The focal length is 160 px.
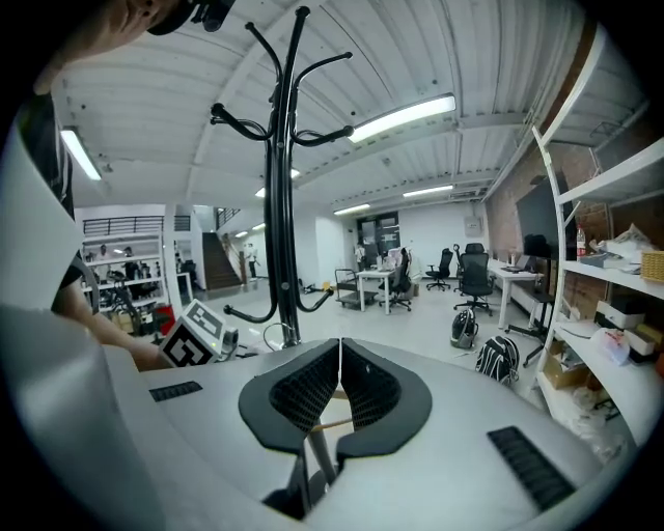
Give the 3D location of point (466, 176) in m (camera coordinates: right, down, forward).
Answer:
(3.060, -2.061, 2.838)

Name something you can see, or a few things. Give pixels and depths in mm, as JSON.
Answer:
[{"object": "rack", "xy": [281, 208], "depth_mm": 242}]

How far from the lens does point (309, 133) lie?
0.324 meters

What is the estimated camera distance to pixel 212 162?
6.331 ft

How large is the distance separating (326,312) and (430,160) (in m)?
3.761

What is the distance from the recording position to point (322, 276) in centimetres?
475.4

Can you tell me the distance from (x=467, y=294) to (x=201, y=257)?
23.324 feet

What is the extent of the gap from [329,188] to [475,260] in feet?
12.127

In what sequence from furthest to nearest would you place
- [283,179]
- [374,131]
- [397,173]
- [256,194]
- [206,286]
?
[206,286]
[397,173]
[256,194]
[374,131]
[283,179]

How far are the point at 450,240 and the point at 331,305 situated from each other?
424.0 centimetres

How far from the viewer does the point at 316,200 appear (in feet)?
15.337

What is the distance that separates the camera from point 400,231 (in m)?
5.219

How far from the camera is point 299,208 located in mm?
4834

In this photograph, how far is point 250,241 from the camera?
16.553 ft

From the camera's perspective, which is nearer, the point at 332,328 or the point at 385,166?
the point at 332,328

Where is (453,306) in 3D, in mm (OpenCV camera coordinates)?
(2275, 868, 2619)

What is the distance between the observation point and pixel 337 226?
5.154m

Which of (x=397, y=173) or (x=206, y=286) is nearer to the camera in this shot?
(x=397, y=173)
